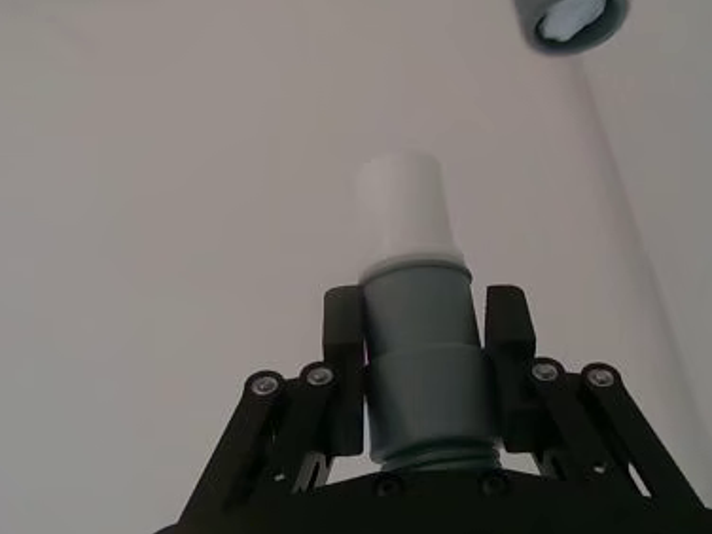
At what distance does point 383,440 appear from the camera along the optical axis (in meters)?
0.151

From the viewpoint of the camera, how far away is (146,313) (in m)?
0.467

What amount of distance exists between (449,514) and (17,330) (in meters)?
0.405

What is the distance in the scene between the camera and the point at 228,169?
19.09 inches

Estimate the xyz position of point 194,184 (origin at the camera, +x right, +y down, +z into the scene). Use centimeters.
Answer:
(-10.2, -5.3, 48.0)

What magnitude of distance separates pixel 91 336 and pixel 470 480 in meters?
0.387

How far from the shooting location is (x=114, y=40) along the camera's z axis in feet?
1.619

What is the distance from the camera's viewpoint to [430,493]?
0.113m

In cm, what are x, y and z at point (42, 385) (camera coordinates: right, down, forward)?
(-18.2, 6.8, 45.2)

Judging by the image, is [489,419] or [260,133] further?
[260,133]

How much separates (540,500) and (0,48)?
48.6 centimetres

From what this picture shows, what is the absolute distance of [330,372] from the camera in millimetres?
154

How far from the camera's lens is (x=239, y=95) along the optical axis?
49.6 centimetres

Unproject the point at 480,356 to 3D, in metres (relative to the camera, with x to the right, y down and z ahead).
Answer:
(0.026, 0.019, 0.157)

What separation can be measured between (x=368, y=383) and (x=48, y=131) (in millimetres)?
389

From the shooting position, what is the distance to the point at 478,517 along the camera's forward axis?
4.27 inches

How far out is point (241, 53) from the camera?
502 millimetres

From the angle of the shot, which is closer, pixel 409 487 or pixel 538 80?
pixel 409 487

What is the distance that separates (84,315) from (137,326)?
0.103ft

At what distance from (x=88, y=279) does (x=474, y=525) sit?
0.400 m

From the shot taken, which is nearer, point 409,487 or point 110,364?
point 409,487
